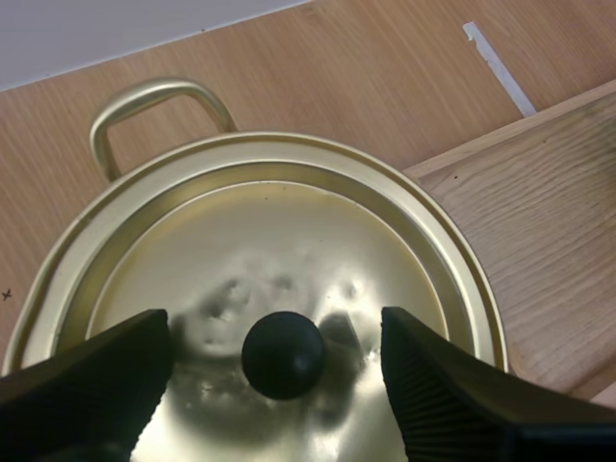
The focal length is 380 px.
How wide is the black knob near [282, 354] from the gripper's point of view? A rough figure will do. 25 mm
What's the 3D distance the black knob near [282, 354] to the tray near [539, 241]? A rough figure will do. 197 mm
